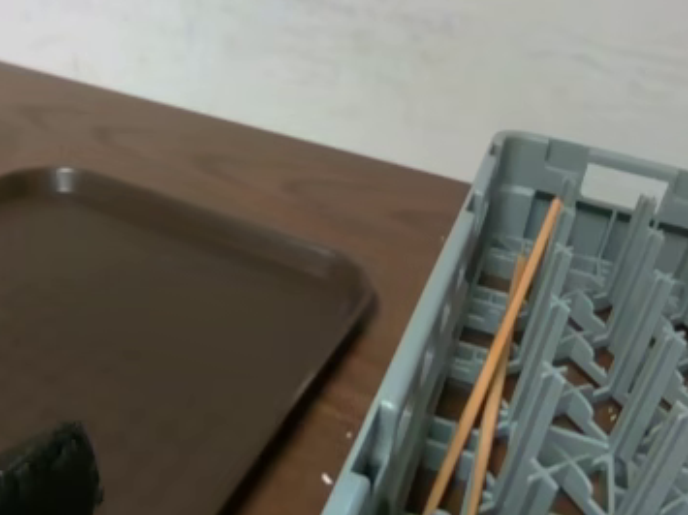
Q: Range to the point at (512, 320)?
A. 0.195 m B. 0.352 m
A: B
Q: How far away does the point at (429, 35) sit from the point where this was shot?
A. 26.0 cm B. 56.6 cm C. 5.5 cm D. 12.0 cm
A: B
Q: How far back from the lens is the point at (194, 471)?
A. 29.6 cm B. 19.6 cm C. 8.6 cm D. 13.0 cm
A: A
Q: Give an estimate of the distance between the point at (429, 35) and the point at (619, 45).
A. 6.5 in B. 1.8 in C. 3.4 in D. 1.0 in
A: A
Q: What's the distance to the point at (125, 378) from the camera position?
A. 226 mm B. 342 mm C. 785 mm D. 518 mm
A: B
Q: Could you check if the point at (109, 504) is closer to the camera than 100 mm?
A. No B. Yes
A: A
